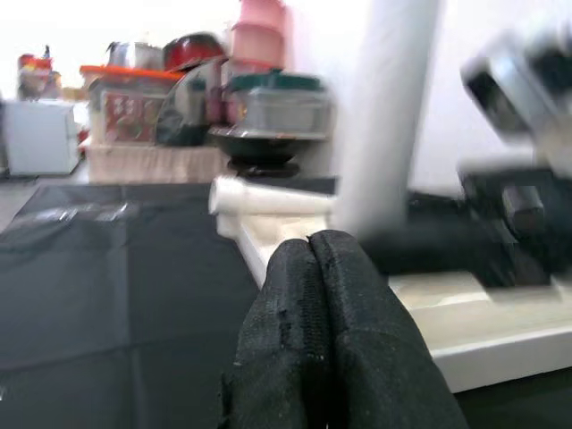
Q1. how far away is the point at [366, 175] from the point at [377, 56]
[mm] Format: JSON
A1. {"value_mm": 52}

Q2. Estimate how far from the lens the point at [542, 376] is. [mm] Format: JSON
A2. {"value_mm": 269}

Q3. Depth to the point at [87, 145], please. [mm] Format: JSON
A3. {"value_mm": 1122}

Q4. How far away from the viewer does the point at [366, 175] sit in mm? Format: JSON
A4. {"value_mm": 170}

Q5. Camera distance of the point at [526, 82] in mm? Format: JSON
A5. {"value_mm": 144}

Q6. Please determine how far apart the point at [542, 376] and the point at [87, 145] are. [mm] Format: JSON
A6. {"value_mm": 1229}

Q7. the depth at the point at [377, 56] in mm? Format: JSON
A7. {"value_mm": 157}

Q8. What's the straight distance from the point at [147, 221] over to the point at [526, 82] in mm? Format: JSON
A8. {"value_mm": 482}

